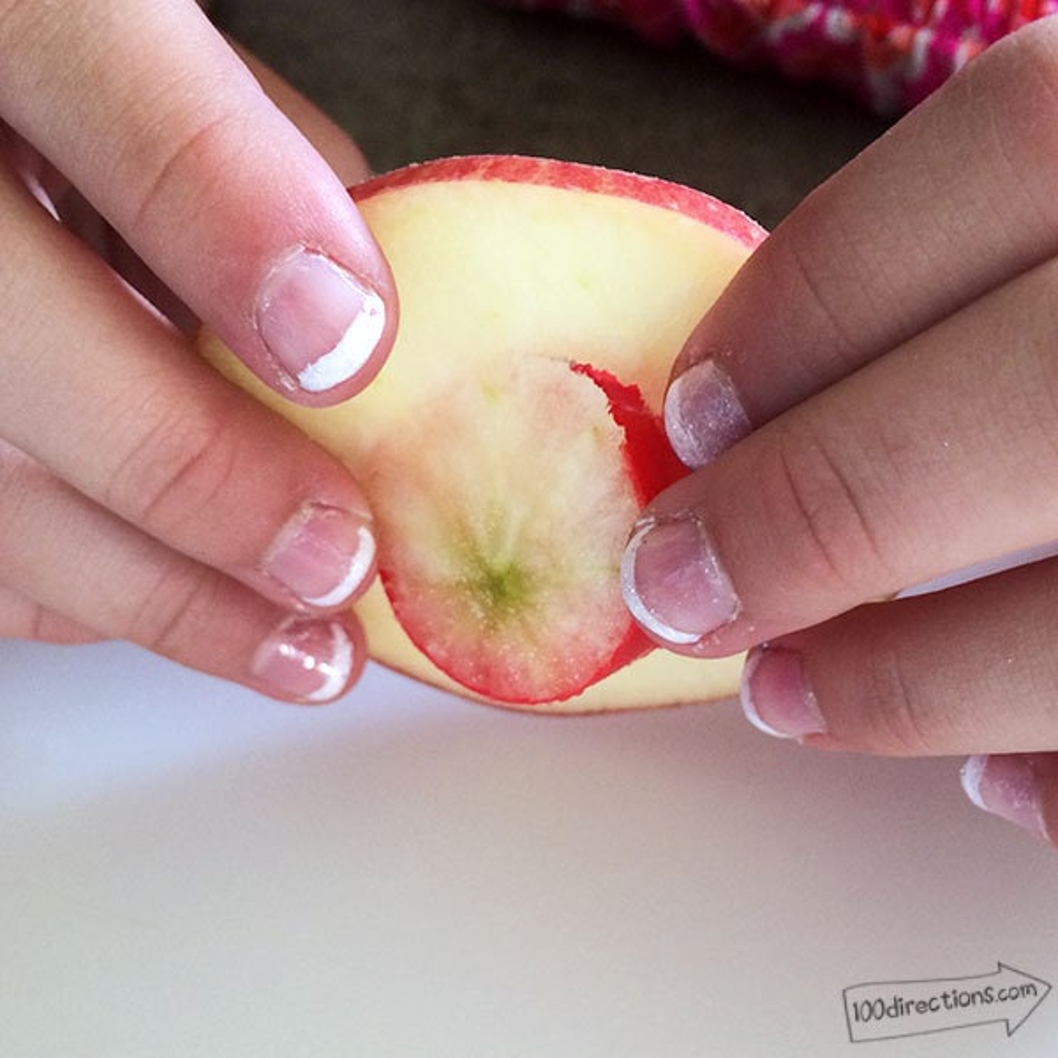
<question>depth from camera for the spot at <478, 852>
(Unit: millimeters) Format: JSON</question>
<answer>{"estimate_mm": 228}</answer>
<question>I'd like the distance from the camera to the apple slice at <524, 422>. (Unit: millimeters) Format: JSON</question>
<answer>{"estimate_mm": 197}</answer>
<question>Which has the larger depth value, the spot at <62, 868> or the spot at <425, 34>? Format: JSON</question>
<answer>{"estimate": "spot at <425, 34>"}</answer>
<question>In three-dimensional space, how far apart are the apple slice at <524, 422> and the spot at <425, 34>? (Unit: millimeters) Format: JSON</question>
<answer>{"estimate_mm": 112}</answer>
<question>What is the true 3D distance from the spot at <62, 868> to the spot at <628, 859>? (Unit: millimeters) Format: JSON</question>
<answer>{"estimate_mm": 65}</answer>
<question>How far is the spot at <628, 859> from where the picture was taken? (Unit: millimeters) Format: JSON</question>
<answer>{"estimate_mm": 227}</answer>
